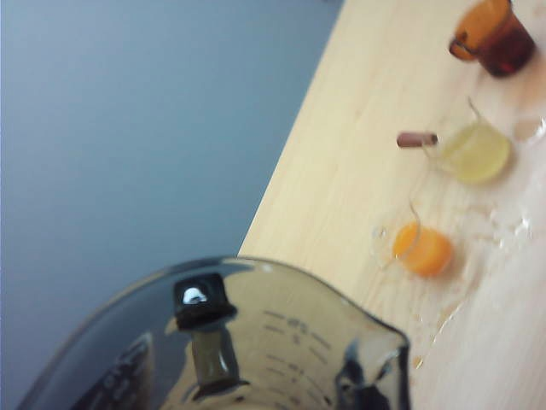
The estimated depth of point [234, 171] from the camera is 72.0 centimetres.
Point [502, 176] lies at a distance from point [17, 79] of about 63.7 centimetres.
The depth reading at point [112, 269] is 64.5 centimetres.
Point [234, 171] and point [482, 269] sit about 47.0 centimetres from each other.
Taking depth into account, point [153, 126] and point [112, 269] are 24.6 centimetres apart.
